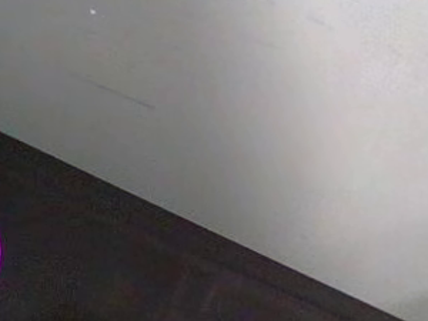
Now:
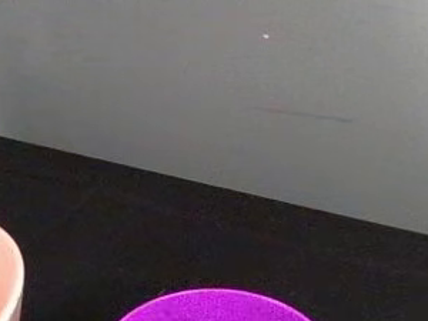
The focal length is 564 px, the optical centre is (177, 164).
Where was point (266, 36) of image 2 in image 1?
[93, 12]
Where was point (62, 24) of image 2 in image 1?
out of view
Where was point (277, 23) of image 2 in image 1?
[105, 3]
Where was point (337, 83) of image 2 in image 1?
[144, 71]
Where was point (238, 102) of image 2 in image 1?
[56, 65]
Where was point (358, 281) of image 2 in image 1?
[88, 229]
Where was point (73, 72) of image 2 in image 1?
out of view
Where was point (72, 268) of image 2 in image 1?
out of view
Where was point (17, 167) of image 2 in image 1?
out of view
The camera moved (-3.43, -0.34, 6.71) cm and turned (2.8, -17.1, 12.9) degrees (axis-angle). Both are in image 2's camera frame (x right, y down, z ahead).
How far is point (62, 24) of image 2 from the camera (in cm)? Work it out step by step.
Match in image 1: out of view, so can't triangulate
Depth: about 81.7 cm
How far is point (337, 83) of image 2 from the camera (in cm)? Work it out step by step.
Match in image 1: (144, 71)
Lens distortion: small
Corrected for the turn = (144, 71) rotated by (-2.8, 17.1, -12.9) degrees = (296, 88)
Parallax in x = 296 - 337 = -41 px
Pixels from centre = 296 - 177 = 119 px
Depth = (focal length * move right - pixels from centre * move ahead) / parallax = (564 * (-3.43) - 119 * 6.71) / (-41) = (-1934.52 - 798.49) / (-41) = -2733.01 / (-41) = 66.7 cm
